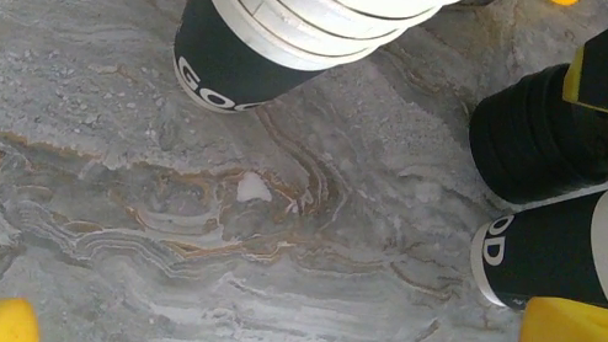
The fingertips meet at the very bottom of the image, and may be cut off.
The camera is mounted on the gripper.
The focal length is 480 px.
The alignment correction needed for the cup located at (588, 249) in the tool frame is 168 millimetres to the right and 89 millimetres down.
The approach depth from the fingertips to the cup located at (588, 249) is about 141 millimetres.
